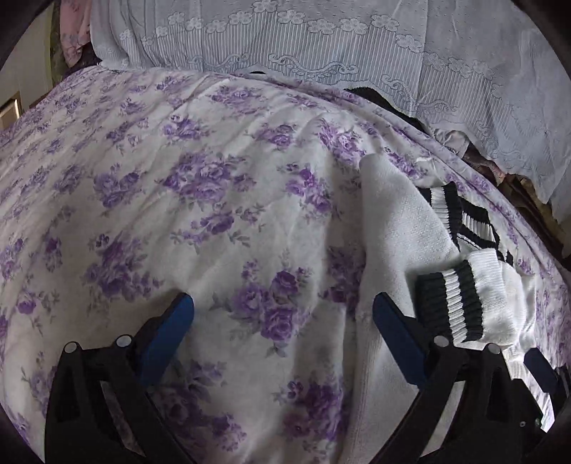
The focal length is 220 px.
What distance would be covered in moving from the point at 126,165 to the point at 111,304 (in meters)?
0.13

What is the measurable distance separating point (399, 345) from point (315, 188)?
5.48 inches

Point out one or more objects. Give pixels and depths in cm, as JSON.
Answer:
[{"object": "cuff", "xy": [453, 302], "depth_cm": 12.1}, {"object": "purple floral bedspread", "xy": [186, 200], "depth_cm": 14.4}, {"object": "sweater", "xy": [396, 228], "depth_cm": 14.4}]

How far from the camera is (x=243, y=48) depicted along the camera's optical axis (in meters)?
0.34

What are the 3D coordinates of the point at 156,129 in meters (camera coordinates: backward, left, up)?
(-0.193, 0.141, 0.117)

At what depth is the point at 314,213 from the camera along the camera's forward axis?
6.62 inches

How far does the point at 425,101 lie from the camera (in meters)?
0.31

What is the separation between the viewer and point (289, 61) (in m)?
0.34

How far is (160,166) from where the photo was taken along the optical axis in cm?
16.3

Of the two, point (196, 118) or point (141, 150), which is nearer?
point (141, 150)

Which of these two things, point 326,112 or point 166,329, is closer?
point 166,329

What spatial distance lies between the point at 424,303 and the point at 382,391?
0.217ft

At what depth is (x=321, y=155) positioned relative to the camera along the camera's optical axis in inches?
8.19

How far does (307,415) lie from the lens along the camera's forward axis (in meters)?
0.09

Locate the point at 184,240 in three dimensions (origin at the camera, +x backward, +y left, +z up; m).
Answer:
(-0.125, 0.060, -0.004)

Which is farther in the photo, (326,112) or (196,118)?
(326,112)

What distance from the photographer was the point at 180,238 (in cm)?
12.5
